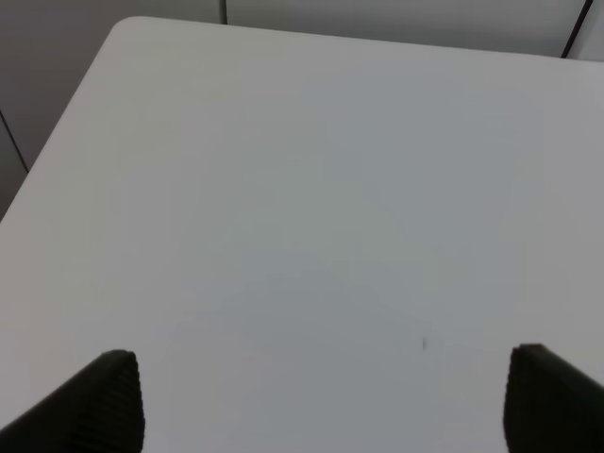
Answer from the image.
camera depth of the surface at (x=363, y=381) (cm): 36.0
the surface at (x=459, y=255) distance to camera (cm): 43.2
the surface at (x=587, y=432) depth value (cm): 9.0
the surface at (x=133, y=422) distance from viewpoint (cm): 11.8
